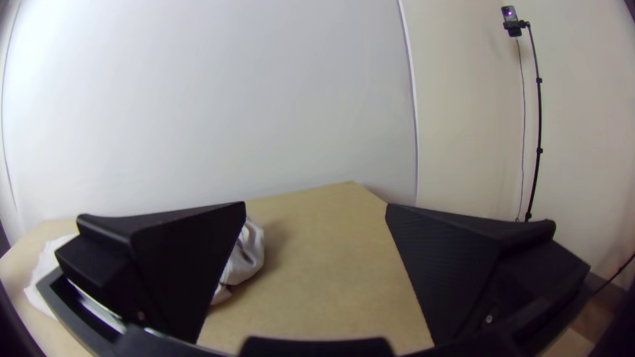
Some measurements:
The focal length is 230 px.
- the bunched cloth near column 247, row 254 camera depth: 27.6 centimetres
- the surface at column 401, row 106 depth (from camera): 67.6 centimetres
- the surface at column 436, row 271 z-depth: 6.1 centimetres
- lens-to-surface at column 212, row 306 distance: 20.4 centimetres
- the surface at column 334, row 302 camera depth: 21.1 centimetres
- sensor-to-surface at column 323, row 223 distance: 39.7 centimetres
